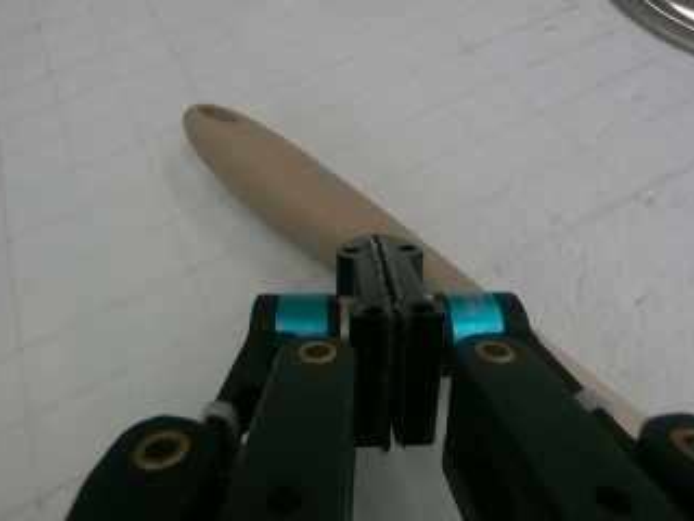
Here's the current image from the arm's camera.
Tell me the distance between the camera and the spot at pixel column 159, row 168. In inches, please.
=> 5.9 inches
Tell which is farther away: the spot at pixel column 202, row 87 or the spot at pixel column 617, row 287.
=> The spot at pixel column 202, row 87
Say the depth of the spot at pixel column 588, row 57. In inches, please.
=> 6.5 inches
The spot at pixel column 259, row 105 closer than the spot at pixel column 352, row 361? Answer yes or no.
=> No
